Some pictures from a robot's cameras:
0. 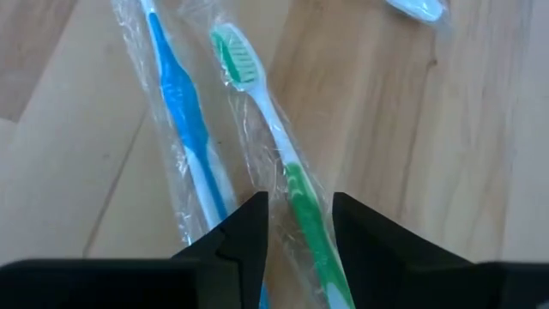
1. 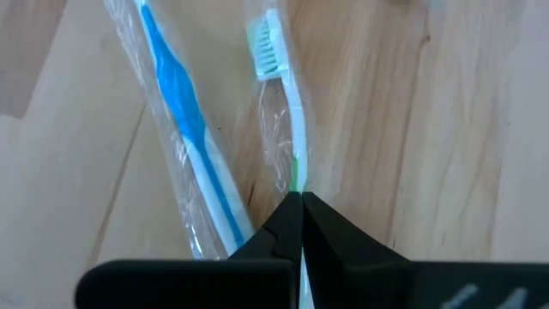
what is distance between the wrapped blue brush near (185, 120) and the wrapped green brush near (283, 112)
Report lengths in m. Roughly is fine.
~0.04m
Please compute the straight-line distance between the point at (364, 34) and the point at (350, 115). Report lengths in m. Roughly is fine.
~0.04m
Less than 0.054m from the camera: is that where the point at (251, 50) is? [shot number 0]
No
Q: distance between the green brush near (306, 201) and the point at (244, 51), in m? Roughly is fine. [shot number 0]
~0.07m
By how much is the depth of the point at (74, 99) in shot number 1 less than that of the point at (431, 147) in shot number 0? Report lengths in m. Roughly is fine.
0.02m
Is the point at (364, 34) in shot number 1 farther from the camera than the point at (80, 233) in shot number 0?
Yes
